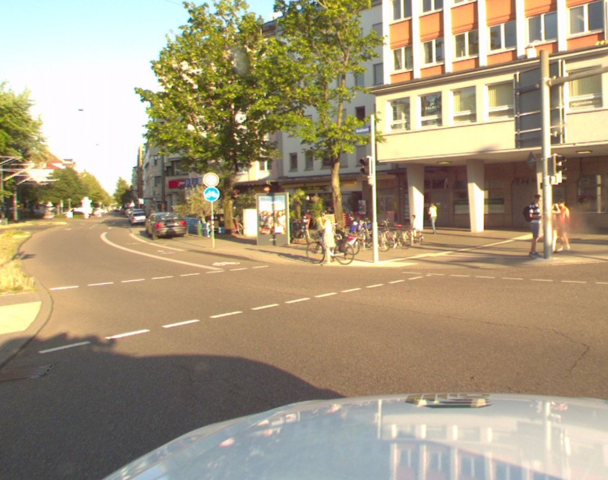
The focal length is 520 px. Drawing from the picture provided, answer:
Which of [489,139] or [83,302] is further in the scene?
[489,139]

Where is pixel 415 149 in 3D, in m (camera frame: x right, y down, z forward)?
(5.95, -4.75, 26.77)

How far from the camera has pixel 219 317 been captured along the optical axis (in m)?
8.26

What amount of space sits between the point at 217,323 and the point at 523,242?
15.7m

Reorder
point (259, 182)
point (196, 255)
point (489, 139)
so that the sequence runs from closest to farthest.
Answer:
point (196, 255) → point (489, 139) → point (259, 182)

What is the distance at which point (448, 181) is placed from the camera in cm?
3303

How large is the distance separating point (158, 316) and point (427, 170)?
88.9 feet

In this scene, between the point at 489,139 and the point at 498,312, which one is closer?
the point at 498,312

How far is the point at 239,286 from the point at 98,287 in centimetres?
327

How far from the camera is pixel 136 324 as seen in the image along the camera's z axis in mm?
8233

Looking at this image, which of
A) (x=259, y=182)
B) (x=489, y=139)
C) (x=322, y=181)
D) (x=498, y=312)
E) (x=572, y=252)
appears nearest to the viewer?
(x=498, y=312)

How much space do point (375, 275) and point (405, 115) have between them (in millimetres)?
18302

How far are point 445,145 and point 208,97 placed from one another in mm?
15432

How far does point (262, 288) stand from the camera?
36.5 feet

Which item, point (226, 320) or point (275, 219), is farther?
point (275, 219)

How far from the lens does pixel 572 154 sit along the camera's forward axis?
79.6 feet

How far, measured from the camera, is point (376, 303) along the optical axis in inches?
329

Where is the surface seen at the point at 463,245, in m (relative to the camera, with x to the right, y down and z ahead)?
(6.65, 0.28, 20.72)

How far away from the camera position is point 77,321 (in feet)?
28.8

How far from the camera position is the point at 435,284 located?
1032cm

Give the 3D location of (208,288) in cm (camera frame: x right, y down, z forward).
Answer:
(-182, 95, 1174)

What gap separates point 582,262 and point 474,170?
1426 centimetres

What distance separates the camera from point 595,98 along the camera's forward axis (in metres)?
19.6
